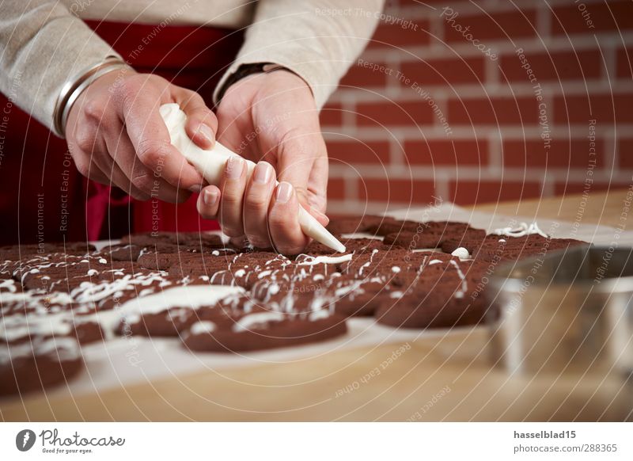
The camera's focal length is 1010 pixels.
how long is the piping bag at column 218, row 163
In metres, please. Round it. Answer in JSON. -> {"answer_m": 0.17}
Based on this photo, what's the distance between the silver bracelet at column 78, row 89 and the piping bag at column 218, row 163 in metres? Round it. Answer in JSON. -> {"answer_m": 0.13}
